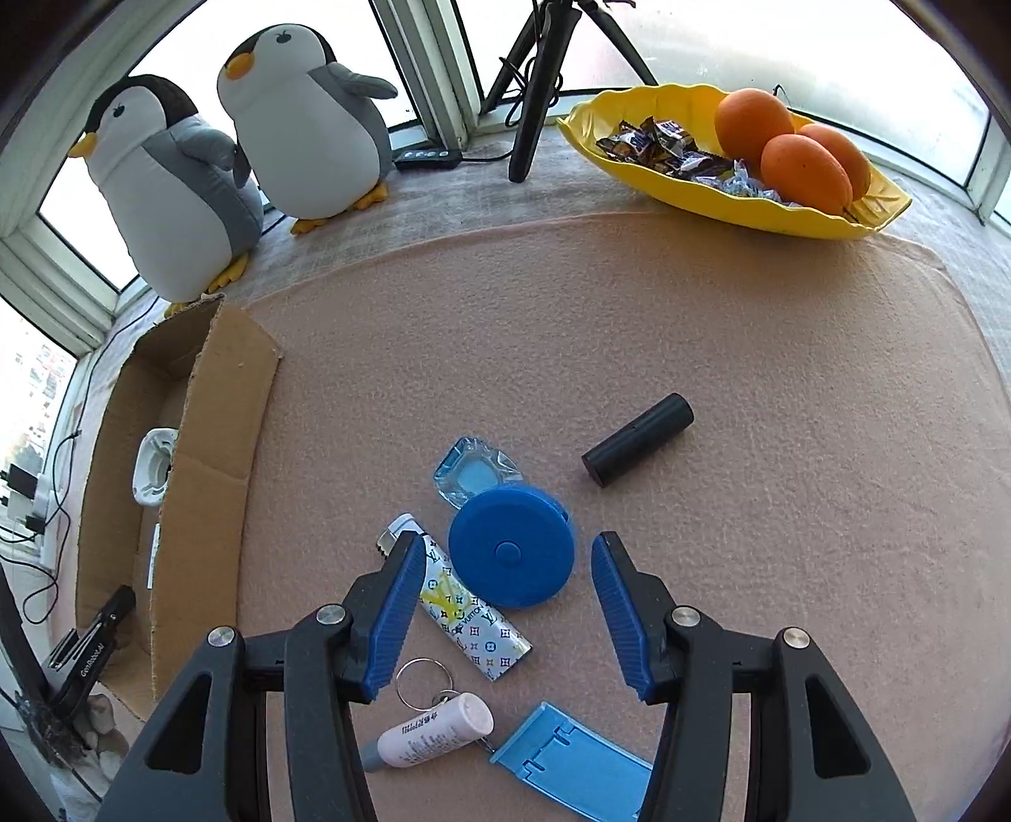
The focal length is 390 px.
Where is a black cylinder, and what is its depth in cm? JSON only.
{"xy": [639, 437], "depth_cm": 15.6}
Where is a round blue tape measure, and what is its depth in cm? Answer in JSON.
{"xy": [512, 551], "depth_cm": 14.3}
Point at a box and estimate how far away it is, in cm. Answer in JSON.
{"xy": [209, 443], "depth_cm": 16.7}
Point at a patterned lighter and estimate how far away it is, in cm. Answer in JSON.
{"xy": [474, 626], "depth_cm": 14.5}
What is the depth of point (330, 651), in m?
0.065
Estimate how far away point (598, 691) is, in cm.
13.5
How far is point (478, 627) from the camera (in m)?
0.145
